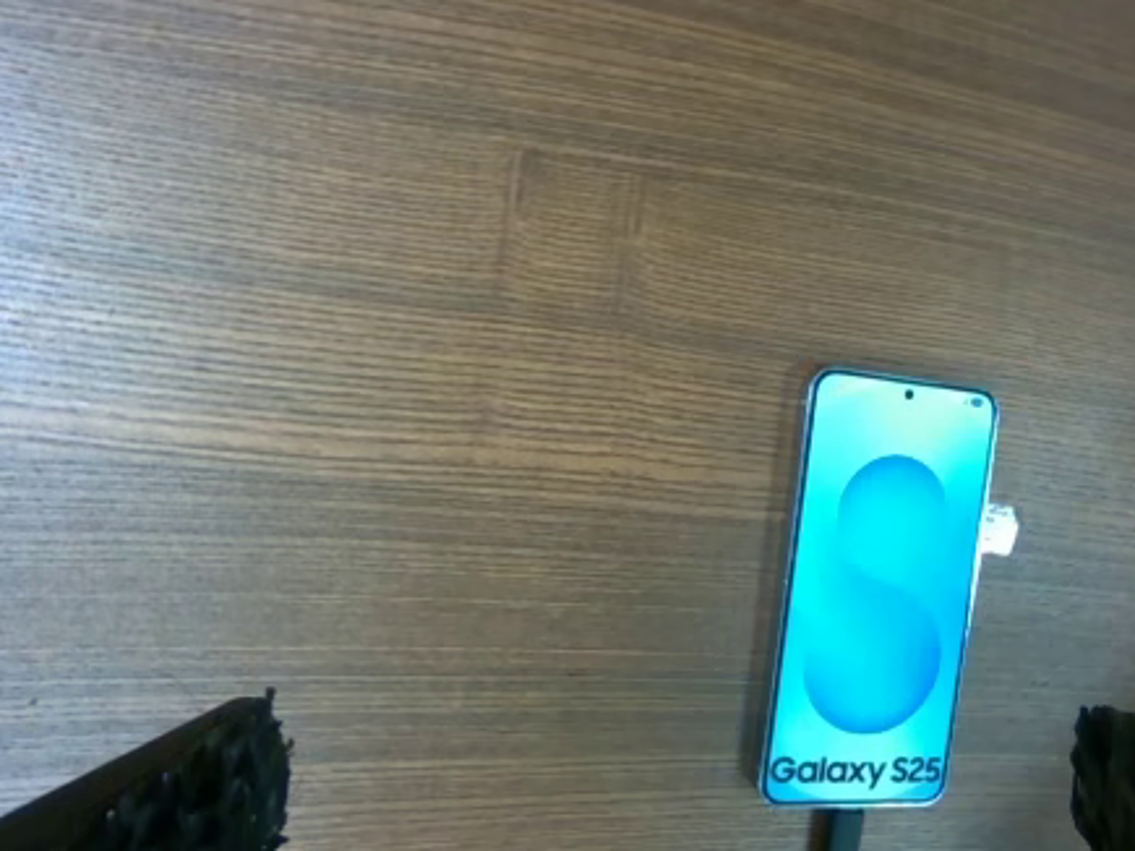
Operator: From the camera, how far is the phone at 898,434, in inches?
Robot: 11.1 inches
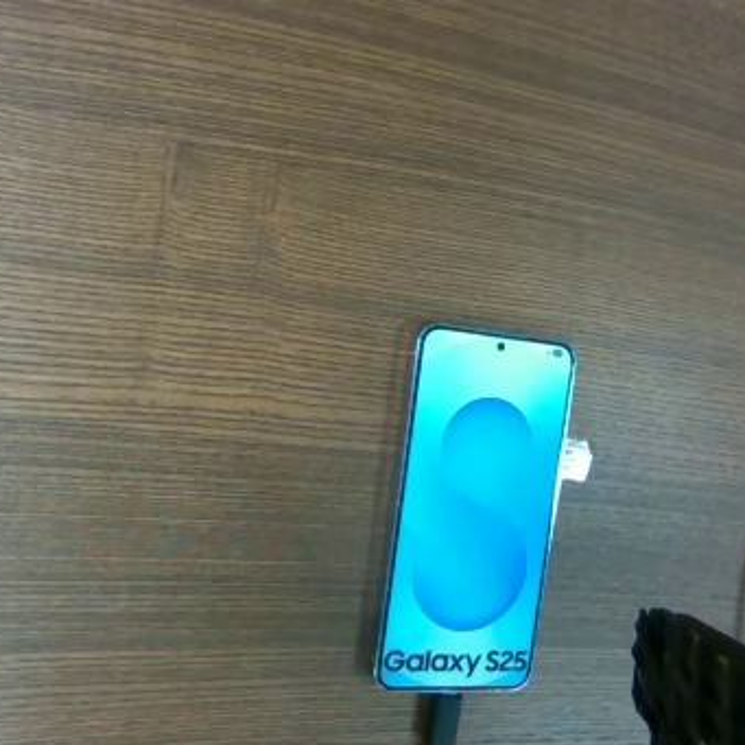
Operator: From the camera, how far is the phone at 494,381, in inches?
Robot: 11.0 inches
